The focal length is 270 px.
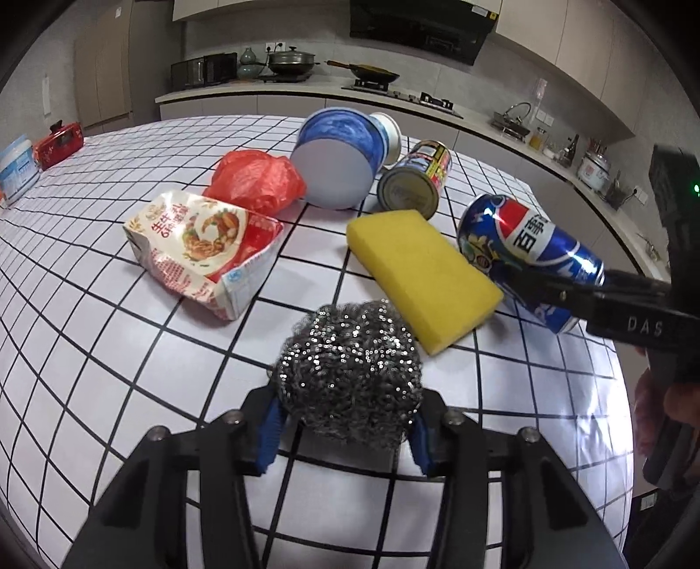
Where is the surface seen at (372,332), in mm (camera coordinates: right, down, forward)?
(10, 12, 91)

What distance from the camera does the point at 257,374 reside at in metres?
0.119

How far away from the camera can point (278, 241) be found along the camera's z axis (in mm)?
143

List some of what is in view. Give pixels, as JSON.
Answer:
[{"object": "worktop", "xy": [110, 350]}]

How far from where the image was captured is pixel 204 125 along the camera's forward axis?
368mm

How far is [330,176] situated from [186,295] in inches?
5.11

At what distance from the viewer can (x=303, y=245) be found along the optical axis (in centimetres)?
18.1

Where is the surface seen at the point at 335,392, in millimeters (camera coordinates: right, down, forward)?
(-2, 31, 84)

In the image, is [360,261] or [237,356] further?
[360,261]

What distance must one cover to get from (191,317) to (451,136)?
154.0 centimetres

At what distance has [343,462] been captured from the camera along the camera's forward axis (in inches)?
3.85

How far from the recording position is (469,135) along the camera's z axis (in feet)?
3.742

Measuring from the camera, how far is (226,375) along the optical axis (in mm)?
116

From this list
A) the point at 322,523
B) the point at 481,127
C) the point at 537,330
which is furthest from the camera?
the point at 481,127

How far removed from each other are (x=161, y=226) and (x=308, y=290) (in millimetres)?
107

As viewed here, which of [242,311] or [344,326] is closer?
[344,326]

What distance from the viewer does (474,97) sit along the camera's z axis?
1.319 metres
